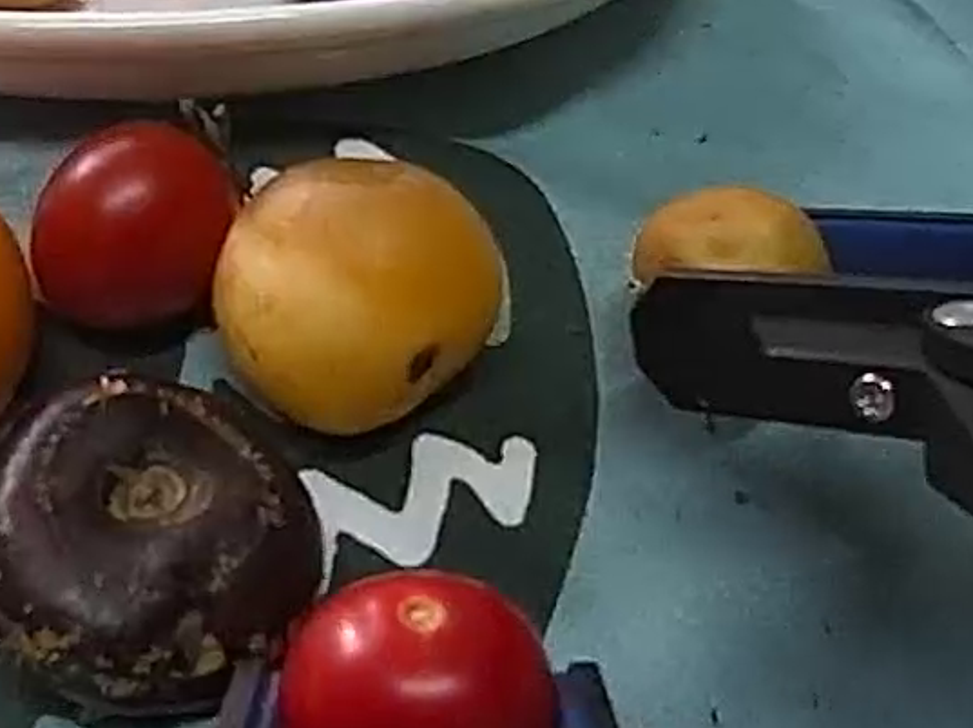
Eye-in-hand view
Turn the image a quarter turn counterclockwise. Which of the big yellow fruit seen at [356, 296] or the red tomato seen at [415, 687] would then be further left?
The big yellow fruit.
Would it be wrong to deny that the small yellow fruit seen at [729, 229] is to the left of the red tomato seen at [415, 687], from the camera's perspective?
No.
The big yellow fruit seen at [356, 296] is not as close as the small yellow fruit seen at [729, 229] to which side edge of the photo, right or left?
Right.
